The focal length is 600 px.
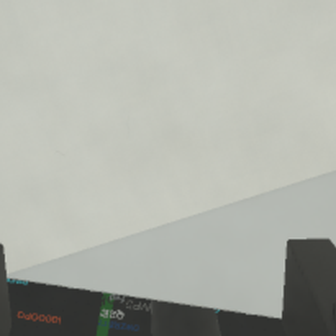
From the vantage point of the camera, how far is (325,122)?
264mm

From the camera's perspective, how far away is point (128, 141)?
0.263 m

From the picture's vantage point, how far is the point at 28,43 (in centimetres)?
24.4

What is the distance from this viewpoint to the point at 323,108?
0.859 ft
